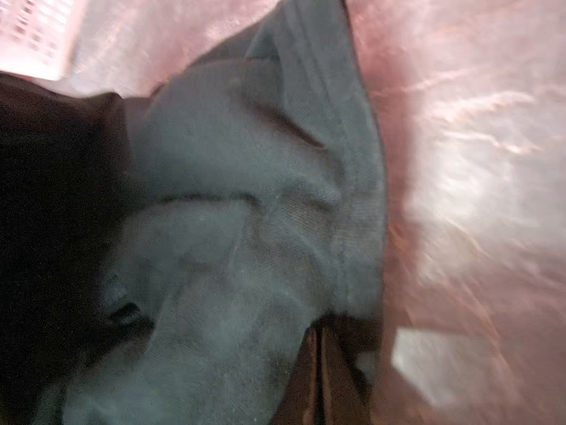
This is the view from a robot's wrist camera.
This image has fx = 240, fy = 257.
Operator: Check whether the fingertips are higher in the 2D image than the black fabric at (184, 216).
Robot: No.
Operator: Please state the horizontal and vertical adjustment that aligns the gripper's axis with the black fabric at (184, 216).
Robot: 2.5 inches to the left; 1.2 inches up.
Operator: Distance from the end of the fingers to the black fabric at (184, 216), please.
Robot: About 3.2 inches.
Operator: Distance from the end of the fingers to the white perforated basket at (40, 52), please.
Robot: About 17.0 inches.
